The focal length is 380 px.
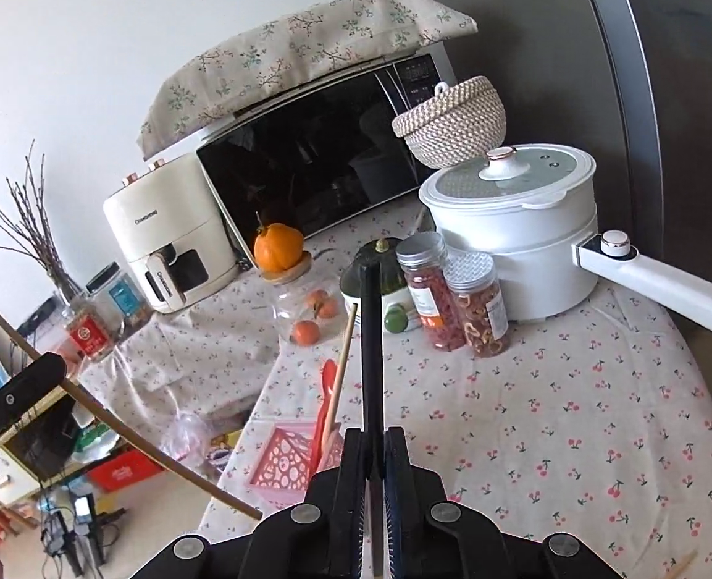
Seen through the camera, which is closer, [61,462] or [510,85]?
[510,85]

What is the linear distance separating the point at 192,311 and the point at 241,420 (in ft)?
0.894

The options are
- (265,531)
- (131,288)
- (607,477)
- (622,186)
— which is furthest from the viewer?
(131,288)

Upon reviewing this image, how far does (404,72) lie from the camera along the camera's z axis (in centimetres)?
59.4

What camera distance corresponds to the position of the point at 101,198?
828mm

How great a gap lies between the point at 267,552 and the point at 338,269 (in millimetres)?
595

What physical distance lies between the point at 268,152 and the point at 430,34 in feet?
1.134

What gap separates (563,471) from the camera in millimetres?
283

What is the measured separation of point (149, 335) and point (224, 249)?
250mm

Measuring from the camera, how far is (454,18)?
1.677 ft

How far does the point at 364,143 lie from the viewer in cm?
65.0

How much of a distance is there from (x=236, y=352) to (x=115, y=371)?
0.306 meters

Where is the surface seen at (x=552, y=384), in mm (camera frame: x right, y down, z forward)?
(217, 100, 369)

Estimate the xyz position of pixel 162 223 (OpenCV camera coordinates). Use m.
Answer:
(-0.378, -0.139, 0.672)

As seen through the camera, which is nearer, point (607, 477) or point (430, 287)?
point (607, 477)

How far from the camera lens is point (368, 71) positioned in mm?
585

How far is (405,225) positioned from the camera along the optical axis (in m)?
0.762

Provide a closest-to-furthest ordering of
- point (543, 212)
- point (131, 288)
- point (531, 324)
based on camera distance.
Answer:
point (543, 212) < point (531, 324) < point (131, 288)

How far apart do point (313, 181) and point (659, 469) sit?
651 mm

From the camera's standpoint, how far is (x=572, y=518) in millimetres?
240

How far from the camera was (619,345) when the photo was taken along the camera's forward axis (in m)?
0.367

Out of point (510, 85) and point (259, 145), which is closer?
point (259, 145)

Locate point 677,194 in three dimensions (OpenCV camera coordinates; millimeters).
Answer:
(508, -178, 437)
